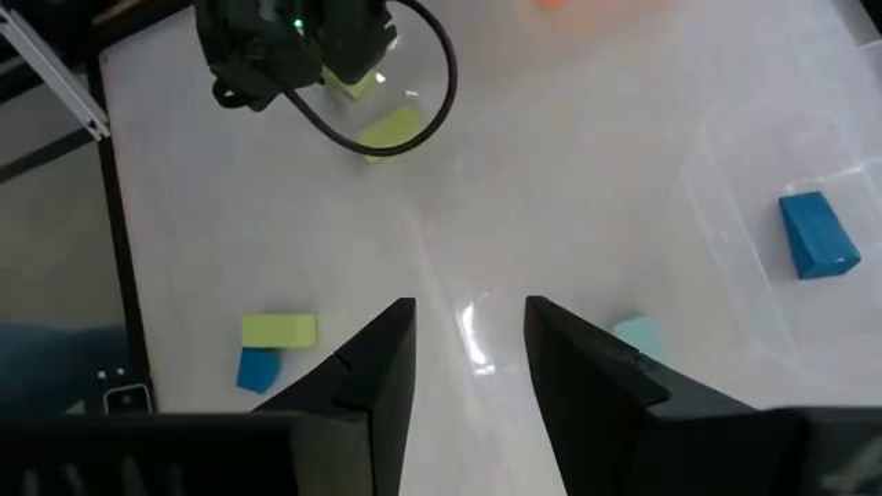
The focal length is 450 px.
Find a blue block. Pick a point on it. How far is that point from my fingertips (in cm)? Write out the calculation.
Where the fingertips would meet: pixel (480, 323), depth ≈ 10.9 cm
Blue block: pixel (816, 232), depth ≈ 33.0 cm
Ahead = object depth − fingertip depth = 33.0 − 10.9 = 22.1 cm
Right of the fingertips ≈ 27.3 cm
Down from the fingertips ≈ -3.0 cm
Straight-line distance = √(ahead² + right² + down²) = √(22.1² + 27.3² + (-3.0)²) = 35.3 cm
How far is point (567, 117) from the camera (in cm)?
40.3
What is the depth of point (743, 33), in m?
0.378
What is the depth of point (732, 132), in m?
0.369
